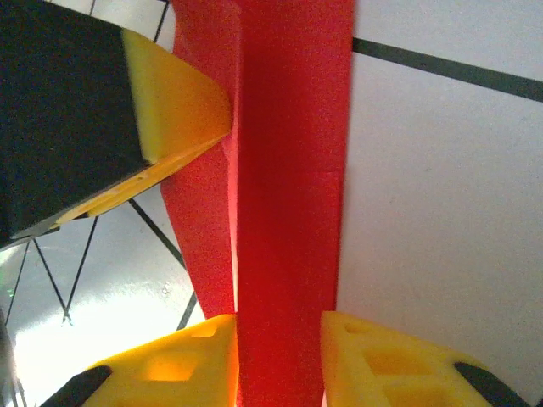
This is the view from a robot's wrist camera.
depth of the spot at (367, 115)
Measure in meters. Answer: ~0.095 m
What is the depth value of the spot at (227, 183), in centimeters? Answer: ~12.6 cm
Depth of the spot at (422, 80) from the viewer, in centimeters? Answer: ~8.6 cm
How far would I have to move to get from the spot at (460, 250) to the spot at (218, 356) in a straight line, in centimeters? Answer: ~5.9 cm
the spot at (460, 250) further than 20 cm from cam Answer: nope
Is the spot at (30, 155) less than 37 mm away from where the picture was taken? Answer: nope
